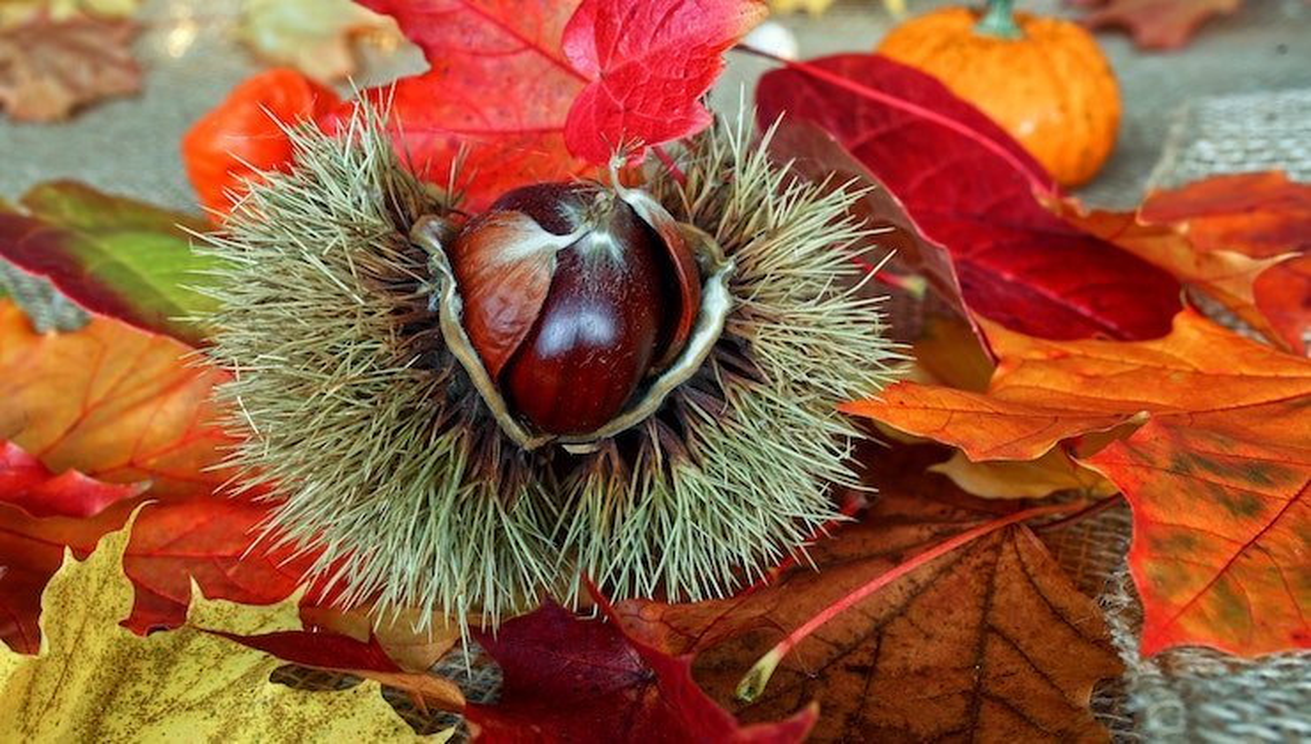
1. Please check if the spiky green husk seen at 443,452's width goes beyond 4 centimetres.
Yes
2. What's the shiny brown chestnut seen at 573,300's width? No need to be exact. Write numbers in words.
Three centimetres
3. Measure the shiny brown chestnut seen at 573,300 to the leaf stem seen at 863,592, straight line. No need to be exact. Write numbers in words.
Five centimetres
